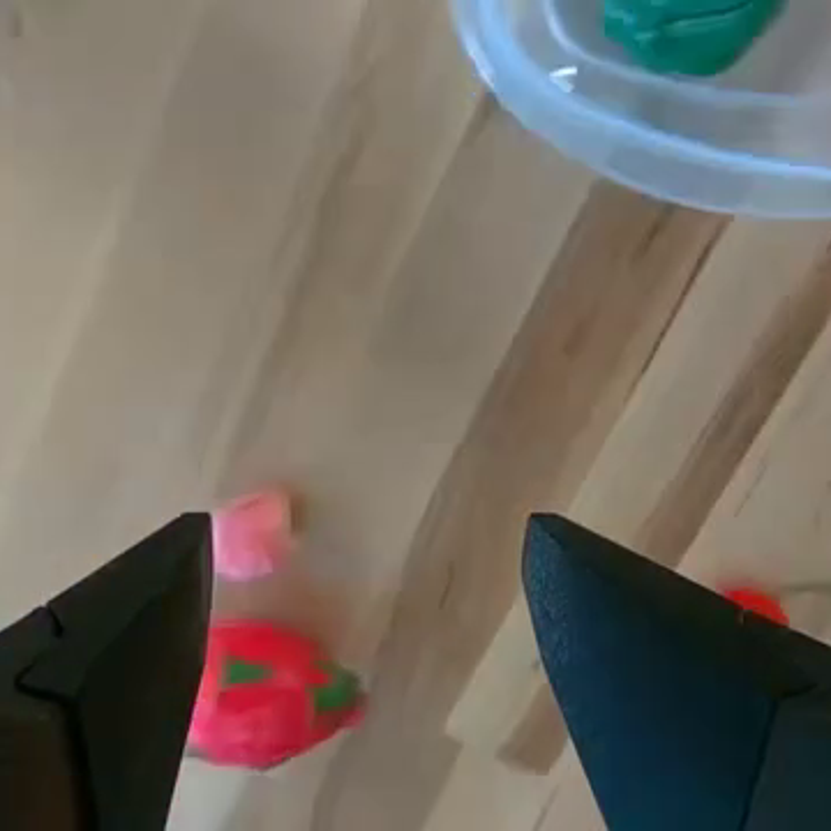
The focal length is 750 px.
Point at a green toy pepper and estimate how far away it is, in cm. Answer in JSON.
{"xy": [686, 35], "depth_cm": 20.1}
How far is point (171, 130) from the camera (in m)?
0.23
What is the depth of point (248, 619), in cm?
26.4
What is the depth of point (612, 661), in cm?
8.2
